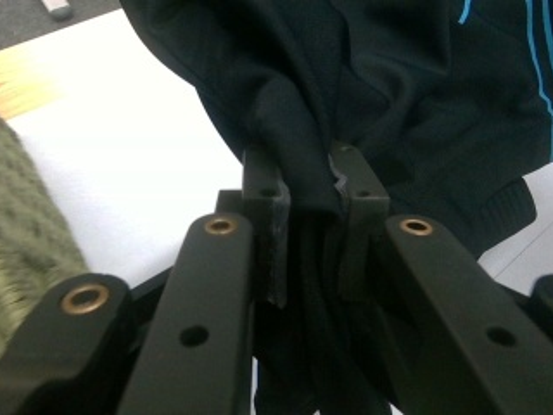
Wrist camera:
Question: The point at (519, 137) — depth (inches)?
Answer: 6.4

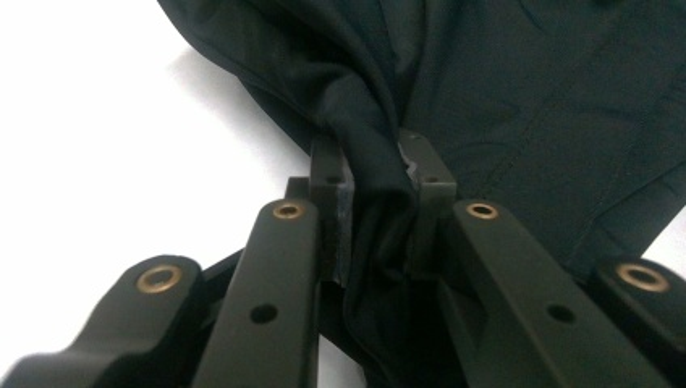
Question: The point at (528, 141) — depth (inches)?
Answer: 5.4

